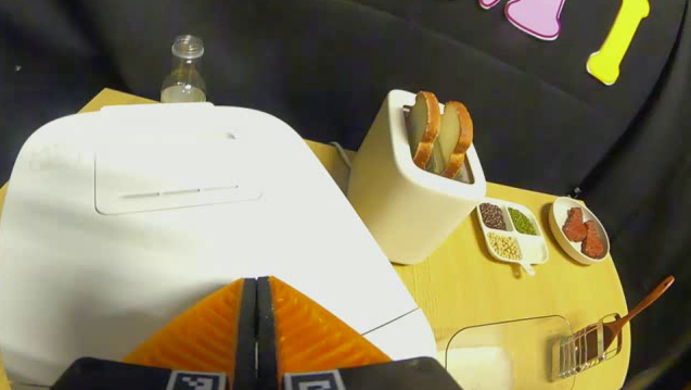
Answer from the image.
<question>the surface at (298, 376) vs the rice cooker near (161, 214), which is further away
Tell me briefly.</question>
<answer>The rice cooker near (161, 214), by depth.</answer>
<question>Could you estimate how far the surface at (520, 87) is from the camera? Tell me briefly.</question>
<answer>Roughly 62.1 cm from the viewpoint.</answer>
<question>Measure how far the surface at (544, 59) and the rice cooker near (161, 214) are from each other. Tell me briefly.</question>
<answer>Best guess: 72.2 cm.</answer>
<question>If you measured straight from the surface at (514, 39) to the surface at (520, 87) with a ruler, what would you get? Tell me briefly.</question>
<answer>Looks like 11.5 cm.</answer>
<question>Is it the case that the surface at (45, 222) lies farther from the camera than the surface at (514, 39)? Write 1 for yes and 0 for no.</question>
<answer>0</answer>
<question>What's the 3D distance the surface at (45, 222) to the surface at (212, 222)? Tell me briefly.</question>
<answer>~10.5 cm</answer>
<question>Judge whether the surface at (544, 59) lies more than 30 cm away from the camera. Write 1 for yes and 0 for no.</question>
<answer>1</answer>
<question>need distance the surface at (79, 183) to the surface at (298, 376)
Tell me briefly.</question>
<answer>roughly 19.4 cm</answer>
